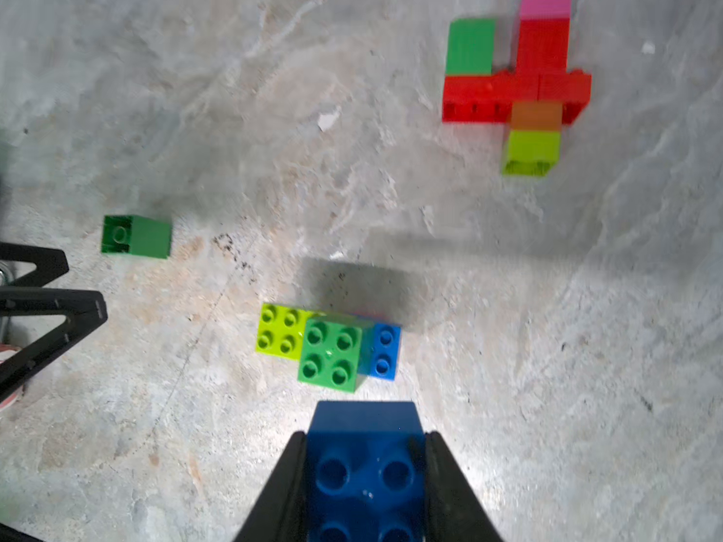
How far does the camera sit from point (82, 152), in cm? The depth is 34.0 cm.
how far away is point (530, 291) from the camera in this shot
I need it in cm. Roughly 24.9 cm from the viewpoint.
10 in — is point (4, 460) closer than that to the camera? no
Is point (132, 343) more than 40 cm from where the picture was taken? no
